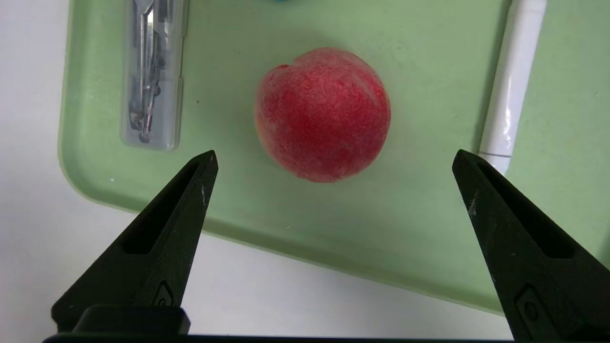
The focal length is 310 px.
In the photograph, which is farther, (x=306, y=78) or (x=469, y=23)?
(x=469, y=23)

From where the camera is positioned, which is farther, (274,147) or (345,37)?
(345,37)

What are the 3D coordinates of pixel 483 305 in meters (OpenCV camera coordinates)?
(0.123, 0.093, 0.215)

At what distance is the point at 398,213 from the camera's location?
0.21 metres

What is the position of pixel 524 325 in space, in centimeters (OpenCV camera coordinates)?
(5.5, 3.8, 7.7)

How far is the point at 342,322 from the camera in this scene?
0.23 meters

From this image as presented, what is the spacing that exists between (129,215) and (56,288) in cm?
9.6

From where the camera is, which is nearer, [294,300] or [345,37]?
[345,37]

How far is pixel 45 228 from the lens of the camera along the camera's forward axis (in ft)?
0.79

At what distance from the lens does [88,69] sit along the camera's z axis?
214 mm

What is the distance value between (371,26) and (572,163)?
154 mm

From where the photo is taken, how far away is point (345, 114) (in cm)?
13.4

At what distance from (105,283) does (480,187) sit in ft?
0.35

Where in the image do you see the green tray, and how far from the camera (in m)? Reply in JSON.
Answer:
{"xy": [295, 214], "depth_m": 0.218}

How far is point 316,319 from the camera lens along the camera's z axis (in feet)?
0.76

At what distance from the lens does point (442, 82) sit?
0.633 ft

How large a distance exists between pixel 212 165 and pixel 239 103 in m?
0.10

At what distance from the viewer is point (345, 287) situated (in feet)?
0.73
